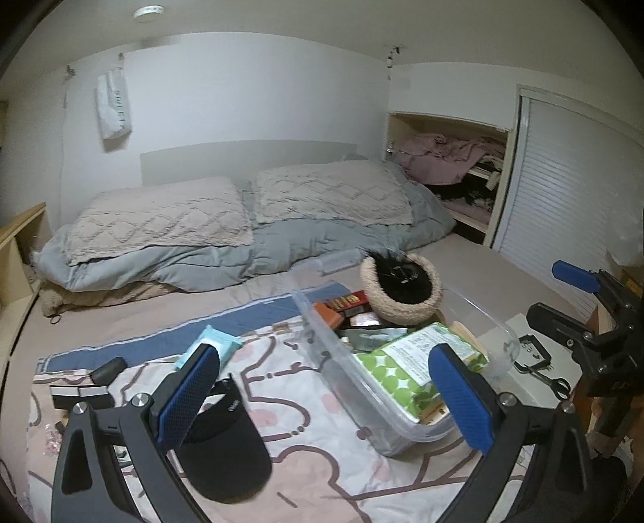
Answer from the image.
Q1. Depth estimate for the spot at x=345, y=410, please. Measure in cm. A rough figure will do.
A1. 41

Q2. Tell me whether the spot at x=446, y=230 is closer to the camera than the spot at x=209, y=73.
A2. no

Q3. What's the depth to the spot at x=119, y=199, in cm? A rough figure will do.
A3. 67

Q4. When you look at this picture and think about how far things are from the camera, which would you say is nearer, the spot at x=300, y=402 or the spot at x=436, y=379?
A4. spot at x=436, y=379

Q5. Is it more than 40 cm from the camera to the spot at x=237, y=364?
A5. yes

